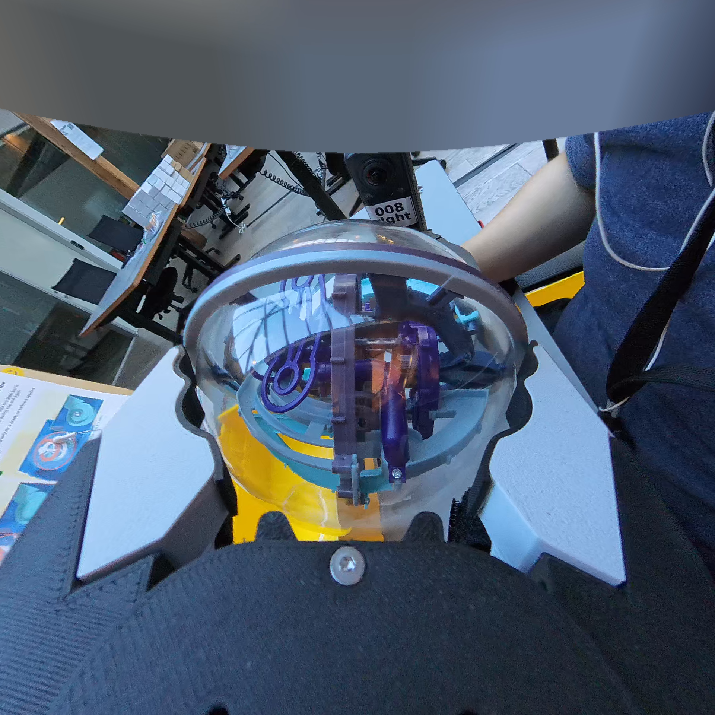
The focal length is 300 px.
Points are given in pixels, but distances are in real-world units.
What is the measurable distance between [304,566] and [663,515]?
0.072 m

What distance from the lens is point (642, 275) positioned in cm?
20.7

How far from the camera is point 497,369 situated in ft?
0.392

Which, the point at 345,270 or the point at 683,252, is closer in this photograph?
the point at 345,270

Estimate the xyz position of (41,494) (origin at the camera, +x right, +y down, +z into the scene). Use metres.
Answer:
(-0.409, 0.178, 0.389)

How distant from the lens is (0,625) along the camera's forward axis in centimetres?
4.8

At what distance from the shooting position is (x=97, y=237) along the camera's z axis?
3167mm

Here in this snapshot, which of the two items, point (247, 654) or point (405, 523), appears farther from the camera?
point (405, 523)

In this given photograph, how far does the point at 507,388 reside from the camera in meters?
0.125

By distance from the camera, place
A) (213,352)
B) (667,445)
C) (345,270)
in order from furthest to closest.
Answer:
(667,445) → (213,352) → (345,270)

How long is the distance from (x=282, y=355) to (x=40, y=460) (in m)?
0.514

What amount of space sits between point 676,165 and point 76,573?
0.318 meters

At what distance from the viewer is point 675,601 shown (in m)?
0.049

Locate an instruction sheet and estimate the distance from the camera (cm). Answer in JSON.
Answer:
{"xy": [38, 437], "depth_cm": 41.6}

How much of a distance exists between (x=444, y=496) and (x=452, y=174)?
6.803 feet

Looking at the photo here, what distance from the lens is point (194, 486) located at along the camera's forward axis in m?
0.067

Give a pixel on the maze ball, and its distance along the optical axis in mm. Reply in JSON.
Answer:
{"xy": [294, 348], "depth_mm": 112}

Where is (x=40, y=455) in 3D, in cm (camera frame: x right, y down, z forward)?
(-43.0, 13.3, 40.7)

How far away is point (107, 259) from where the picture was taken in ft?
14.973
